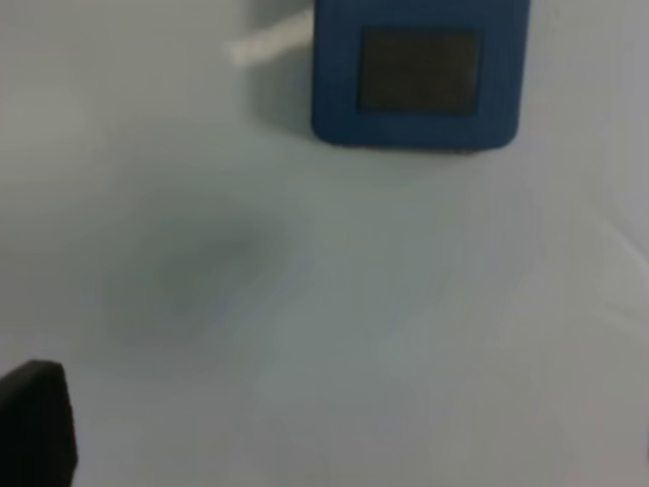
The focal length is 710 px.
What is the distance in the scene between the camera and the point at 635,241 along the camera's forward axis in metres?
0.200

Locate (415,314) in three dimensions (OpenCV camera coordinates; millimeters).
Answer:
(26, 20, 203)

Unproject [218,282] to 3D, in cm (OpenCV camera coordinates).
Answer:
(-2.9, 1.1, 19.6)

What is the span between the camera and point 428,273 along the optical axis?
0.655 ft

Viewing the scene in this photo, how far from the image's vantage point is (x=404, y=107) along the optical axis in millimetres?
171

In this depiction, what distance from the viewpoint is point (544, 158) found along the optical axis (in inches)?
7.54

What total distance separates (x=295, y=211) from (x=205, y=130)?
3.2cm

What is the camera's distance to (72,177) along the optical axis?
0.186 metres

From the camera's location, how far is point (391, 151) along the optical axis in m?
0.189

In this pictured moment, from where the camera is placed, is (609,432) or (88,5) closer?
(88,5)

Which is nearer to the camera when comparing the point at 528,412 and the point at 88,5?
the point at 88,5

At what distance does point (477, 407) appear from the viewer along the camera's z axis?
21.3cm

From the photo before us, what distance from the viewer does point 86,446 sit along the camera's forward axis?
0.686 feet

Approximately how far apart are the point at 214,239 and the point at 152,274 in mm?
20

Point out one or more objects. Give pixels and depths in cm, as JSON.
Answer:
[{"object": "whiteboard eraser", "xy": [415, 60], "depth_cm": 16.8}]

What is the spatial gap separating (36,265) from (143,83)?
0.187 ft
